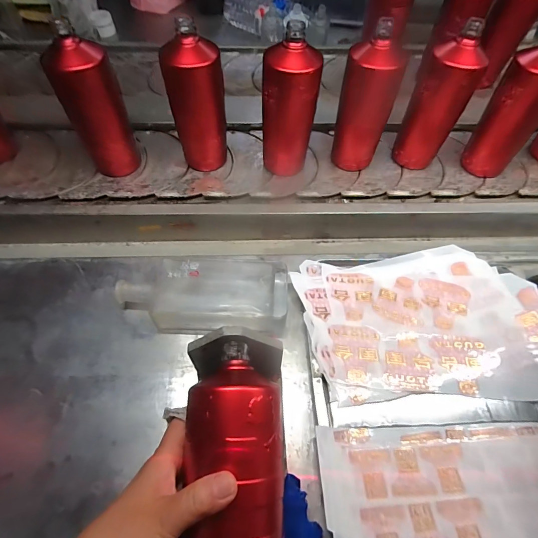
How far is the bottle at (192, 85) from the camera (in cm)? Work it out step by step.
Edge pixels: (180, 16), (218, 169)
Actual size ≈ 25.1 cm
Apparent size = sqrt((218 - 180)^2 + (169 - 16)^2) = 158 px
Focal length ≈ 330 px
Depth = focal length * actual size / apparent size = 330 * 25.1 / 158 = 52.4 cm
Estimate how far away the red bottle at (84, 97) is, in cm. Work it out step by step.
Edge pixels: (55, 20), (131, 173)
Actual size ≈ 26.6 cm
Apparent size = sqrt((131 - 55)^2 + (173 - 20)^2) = 171 px
Depth = focal length * actual size / apparent size = 330 * 26.6 / 171 = 51.3 cm
